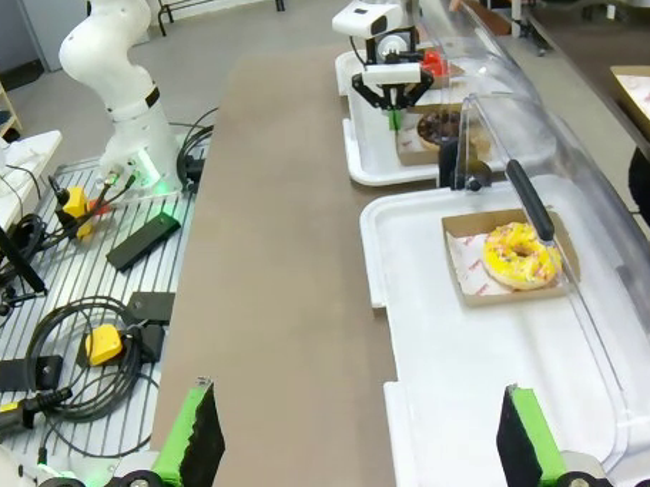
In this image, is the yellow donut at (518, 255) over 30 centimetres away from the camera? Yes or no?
Yes.
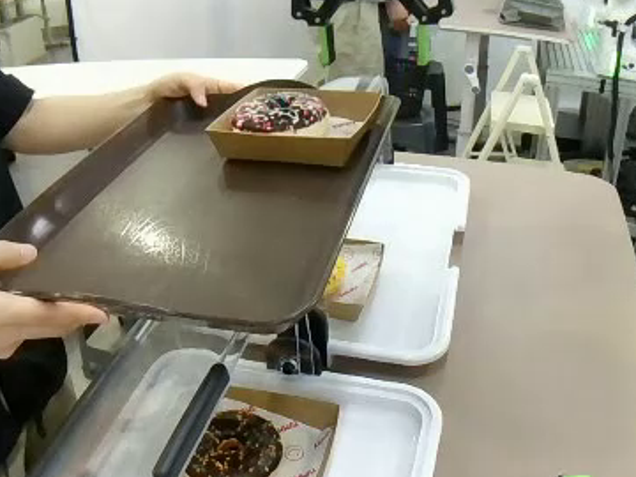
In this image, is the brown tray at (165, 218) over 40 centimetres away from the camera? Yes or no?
Yes.
